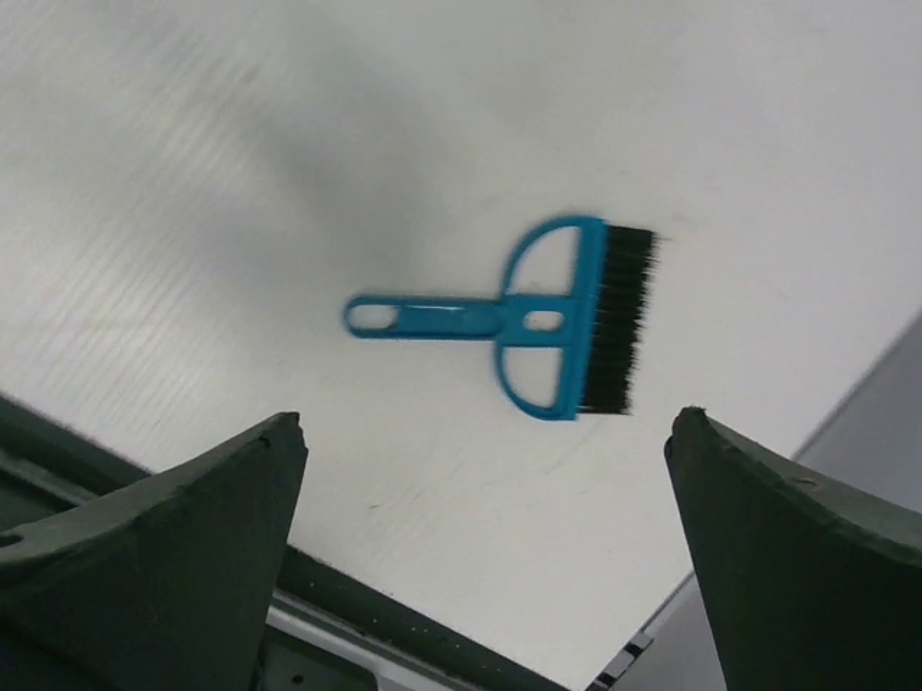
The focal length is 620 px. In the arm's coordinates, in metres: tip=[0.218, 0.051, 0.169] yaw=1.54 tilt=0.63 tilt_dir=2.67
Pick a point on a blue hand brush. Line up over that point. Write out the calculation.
Blue hand brush: at (600, 310)
Spot straight below the gripper: (392, 286)
Error right in the picture ~ 0.107 m
Error up in the picture ~ -0.020 m
Picture right, in the arm's axes = (cos(yaw), sin(yaw)) = (cos(1.54), sin(1.54)) = (0.031, 1.000)
Picture up, in the arm's axes = (-sin(yaw), cos(yaw)) = (-1.000, 0.031)
Move = error right * picture right + error up * picture up = 0.107 * (0.031, 1.000) + (-0.020) * (-1.000, 0.031) = (0.023, 0.106) m
New position = tip + move = (0.218, 0.051) + (0.023, 0.106) = (0.241, 0.157) m
Distance to move = sqrt(0.023**2 + 0.106**2) = 0.108 m
Lined up already (within 0.02 m)? 0.108 >= 0.02, so no
